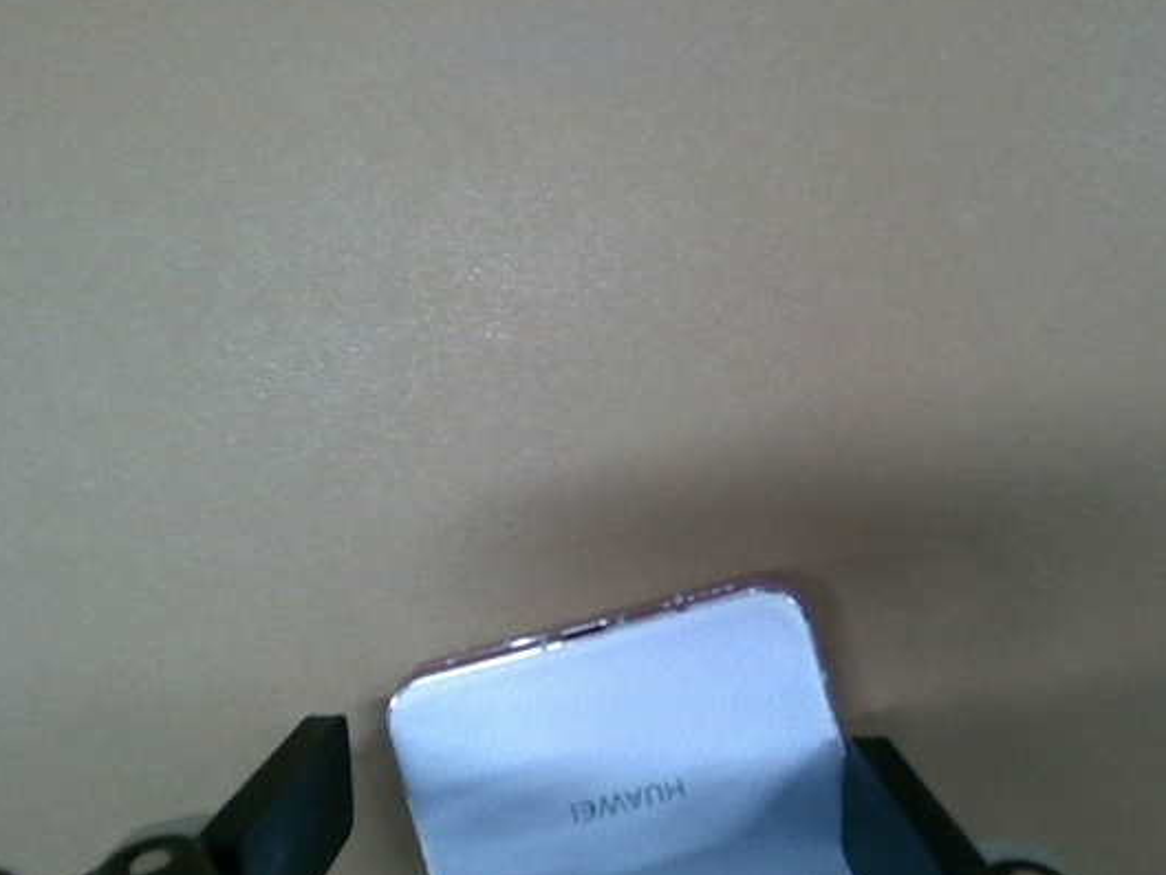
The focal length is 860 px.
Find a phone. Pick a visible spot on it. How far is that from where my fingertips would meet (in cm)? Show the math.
Where the fingertips would meet: at (608, 743), depth ≈ 16.4 cm
Phone: at (622, 776), depth ≈ 14.6 cm
Ahead = object depth - fingertip depth = 14.6 - 16.4 = -1.8 cm
Right of the fingertips ≈ 0.4 cm
Down from the fingertips ≈ -0.1 cm
Straight-line distance = √(ahead² + right² + down²) = √((-1.8)² + 0.4² + (-0.1)²) = 1.8 cm
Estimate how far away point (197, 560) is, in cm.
16.2
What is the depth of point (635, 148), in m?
0.16
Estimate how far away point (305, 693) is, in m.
0.16
